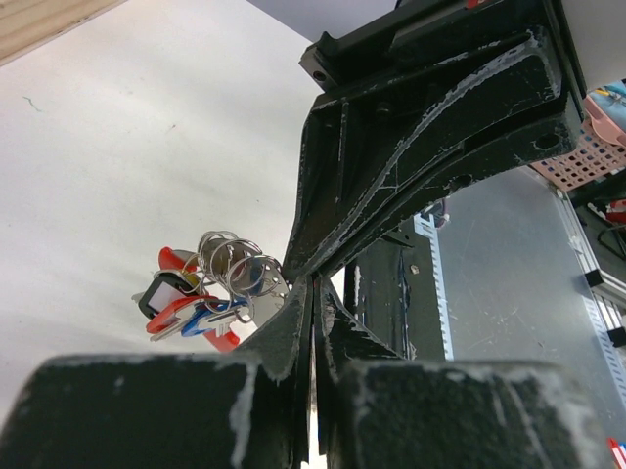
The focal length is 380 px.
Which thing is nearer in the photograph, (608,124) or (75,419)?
(75,419)

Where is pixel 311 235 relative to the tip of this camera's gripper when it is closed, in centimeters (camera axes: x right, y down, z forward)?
(-0.1, -1.8, 0.9)

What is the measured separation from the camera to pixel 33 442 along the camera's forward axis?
0.029 metres

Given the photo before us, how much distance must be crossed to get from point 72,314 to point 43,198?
9.0 cm

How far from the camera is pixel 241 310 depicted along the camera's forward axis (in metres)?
0.171

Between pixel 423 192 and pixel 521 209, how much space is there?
2.115 ft

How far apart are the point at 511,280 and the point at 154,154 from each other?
19.35 inches

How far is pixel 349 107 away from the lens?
0.519ft

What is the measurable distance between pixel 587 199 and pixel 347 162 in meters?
3.942

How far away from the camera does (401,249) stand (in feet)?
1.475

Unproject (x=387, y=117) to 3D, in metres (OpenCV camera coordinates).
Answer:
(0.028, -0.048, 0.157)

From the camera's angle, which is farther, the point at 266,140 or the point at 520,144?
the point at 266,140

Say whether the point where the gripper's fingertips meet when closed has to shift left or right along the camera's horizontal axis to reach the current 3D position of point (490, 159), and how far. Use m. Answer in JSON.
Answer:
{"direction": "right", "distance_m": 0.065}

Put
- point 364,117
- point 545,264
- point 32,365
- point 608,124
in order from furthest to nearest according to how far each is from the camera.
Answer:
point 608,124 > point 545,264 > point 32,365 > point 364,117

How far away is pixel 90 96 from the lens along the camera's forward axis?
334 mm

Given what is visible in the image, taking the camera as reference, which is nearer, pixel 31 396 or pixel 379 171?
pixel 31 396

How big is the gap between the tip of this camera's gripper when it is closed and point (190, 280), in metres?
0.066

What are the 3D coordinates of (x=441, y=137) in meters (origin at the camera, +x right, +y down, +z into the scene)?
(0.042, -0.033, 0.132)

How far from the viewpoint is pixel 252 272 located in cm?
16.0

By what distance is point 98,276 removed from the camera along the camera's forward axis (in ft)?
0.862

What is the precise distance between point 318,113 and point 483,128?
73 mm

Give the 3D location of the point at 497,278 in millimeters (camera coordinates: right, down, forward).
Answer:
(249, 63, 530)

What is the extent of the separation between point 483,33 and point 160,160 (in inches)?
11.55

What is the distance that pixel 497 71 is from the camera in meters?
0.113

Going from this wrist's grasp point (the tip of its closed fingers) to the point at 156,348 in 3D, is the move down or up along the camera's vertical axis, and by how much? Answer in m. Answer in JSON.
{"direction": "down", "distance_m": 0.059}

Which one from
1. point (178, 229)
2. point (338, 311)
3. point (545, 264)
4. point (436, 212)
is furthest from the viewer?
point (545, 264)

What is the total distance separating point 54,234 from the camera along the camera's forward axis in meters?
0.261
